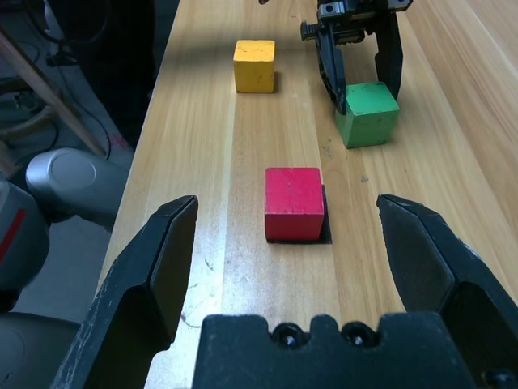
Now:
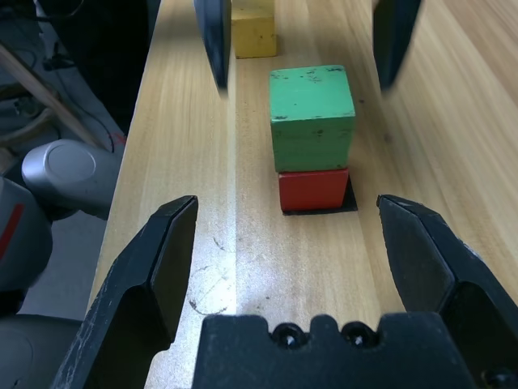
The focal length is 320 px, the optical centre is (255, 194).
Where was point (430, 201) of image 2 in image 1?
hidden
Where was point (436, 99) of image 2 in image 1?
[410, 147]
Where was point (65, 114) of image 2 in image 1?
[65, 113]
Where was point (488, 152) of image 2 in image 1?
[448, 200]
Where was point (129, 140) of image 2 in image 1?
[135, 162]
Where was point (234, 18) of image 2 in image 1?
[237, 59]
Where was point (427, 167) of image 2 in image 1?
hidden
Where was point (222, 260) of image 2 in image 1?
[210, 279]
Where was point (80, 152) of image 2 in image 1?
[83, 161]
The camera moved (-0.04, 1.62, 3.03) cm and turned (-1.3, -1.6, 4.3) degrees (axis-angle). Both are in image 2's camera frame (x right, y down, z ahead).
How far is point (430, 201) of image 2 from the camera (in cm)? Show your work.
Same point in image 1: hidden, so can't triangulate
Estimated depth ≈ 20.6 cm
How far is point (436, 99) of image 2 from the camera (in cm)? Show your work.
Same point in image 1: (410, 147)
Lens distortion: small
Without the rotation = (410, 147) rotated by (1.3, 1.6, -4.3) degrees = (418, 127)
Disparity in y = 127 − 99 = 28 px
Pixels from centre = 127 − 194 = -67 px
Depth = (focal length × move down − pixels from centre × move ahead) / disparity = (320 × 1.62 − (-67) × 3.03) / 28 = (518.4 − (-203.01)) / 28 = 721.41 / 28 = 25.8 cm
